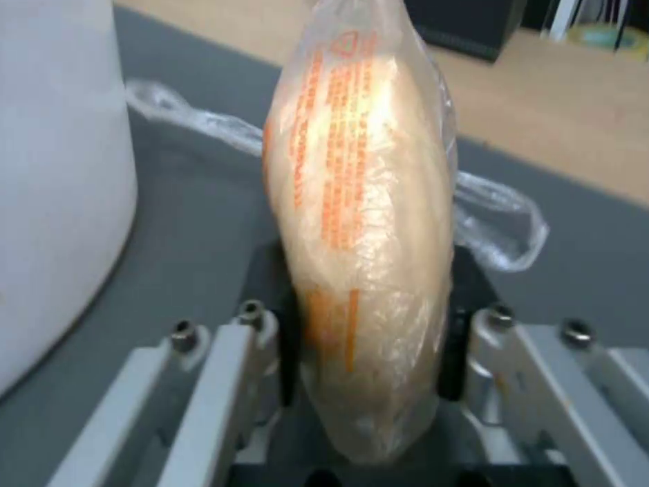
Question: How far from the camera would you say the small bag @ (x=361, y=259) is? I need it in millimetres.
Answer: 87

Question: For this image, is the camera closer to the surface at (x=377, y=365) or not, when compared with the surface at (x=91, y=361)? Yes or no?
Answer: yes

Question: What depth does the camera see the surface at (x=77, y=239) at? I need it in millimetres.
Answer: 134

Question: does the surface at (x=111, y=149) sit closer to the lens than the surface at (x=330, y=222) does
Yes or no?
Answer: no

